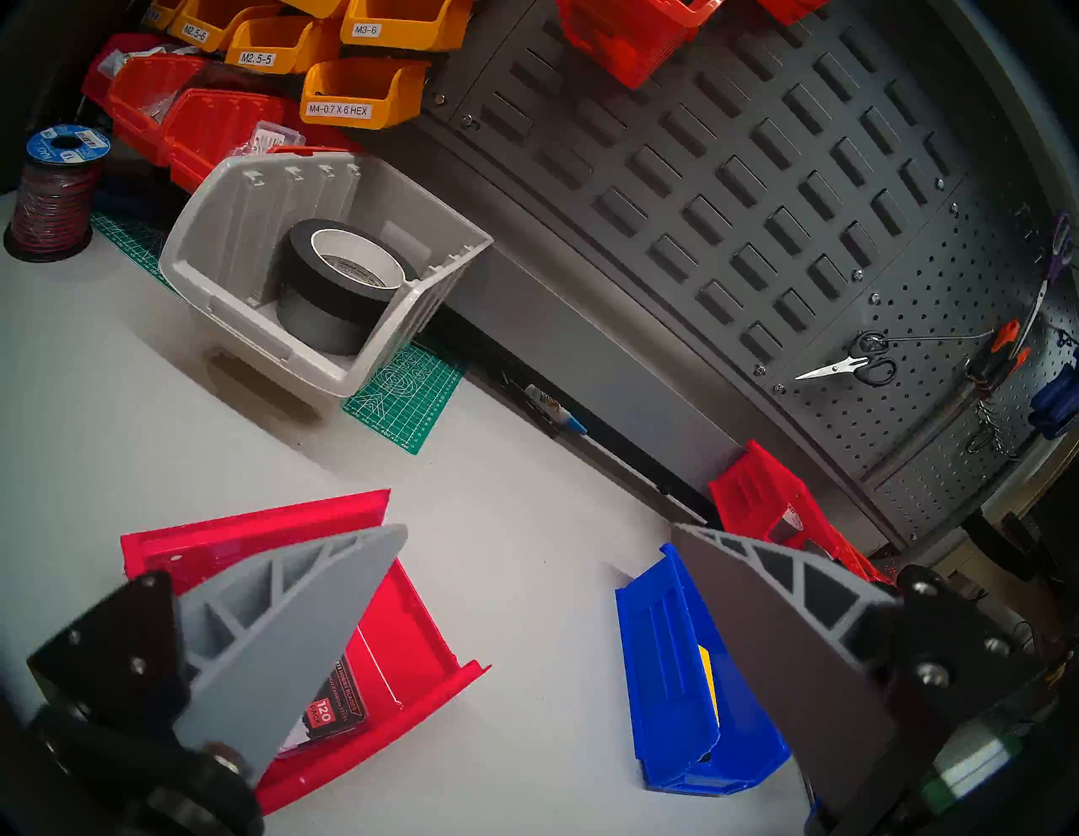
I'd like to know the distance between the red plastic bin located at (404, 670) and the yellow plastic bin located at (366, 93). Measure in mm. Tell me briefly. roughly 479 mm
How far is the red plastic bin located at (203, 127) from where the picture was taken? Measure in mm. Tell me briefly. 267 mm.
